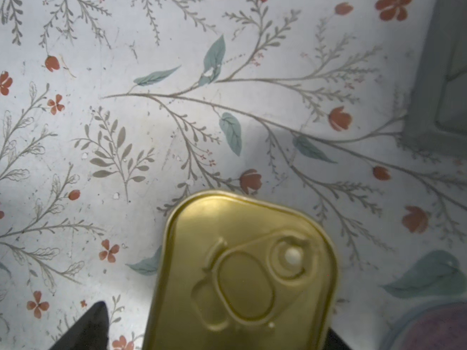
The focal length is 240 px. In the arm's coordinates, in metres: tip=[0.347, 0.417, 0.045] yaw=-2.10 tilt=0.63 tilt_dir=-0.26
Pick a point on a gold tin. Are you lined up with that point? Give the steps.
Gold tin: at (240, 285)
Spot straight below the gripper: (197, 315)
Gap right in the image ≈ 0.017 m
Gap up in the image ≈ 0.017 m
Image right, in the arm's axes = (cos(yaw), sin(yaw)) = (cos(-2.10), sin(-2.10)) = (-0.505, -0.863)
Image up, in the arm's axes = (-sin(yaw), cos(yaw)) = (0.863, -0.505)
Move = gap right * image right + gap up * image up = 0.017 * (-0.505, -0.863) + 0.017 * (0.863, -0.505) = (0.006, -0.023) m
New position = tip + move = (0.347, 0.417) + (0.006, -0.023) = (0.353, 0.394) m
Length of the move = sqrt(0.006^2 + (-0.023)^2) = 0.024 m
Lined up (within 0.02 m)? 0.024 >= 0.02, so no
